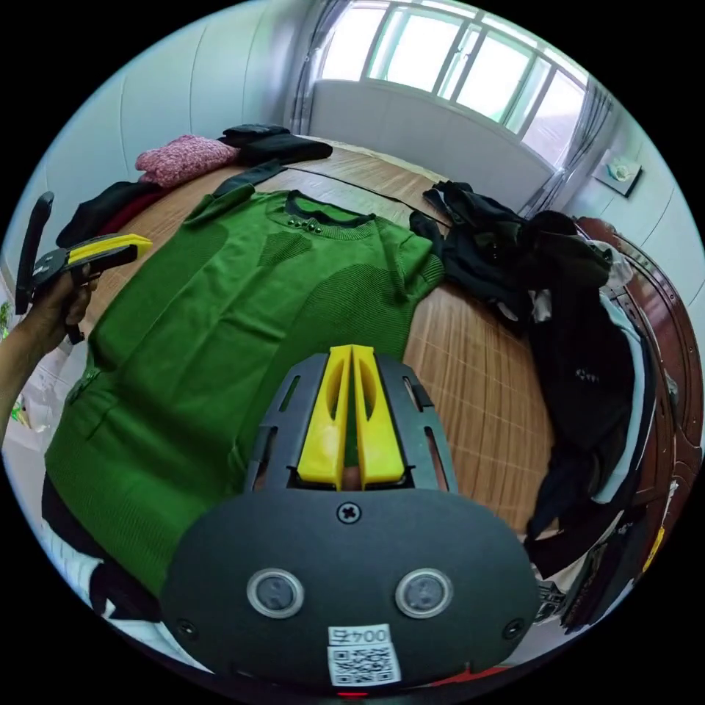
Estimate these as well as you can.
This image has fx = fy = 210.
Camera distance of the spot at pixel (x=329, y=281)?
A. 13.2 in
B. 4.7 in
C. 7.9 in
A
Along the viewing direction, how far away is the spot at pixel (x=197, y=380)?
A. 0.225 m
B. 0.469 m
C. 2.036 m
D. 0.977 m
A
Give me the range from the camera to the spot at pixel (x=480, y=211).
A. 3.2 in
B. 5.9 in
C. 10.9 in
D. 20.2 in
D
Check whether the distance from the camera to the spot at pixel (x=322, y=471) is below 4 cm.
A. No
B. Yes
A
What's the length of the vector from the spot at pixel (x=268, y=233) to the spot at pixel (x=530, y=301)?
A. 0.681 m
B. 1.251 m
A
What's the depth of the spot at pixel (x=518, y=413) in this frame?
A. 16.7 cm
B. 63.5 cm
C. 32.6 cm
C
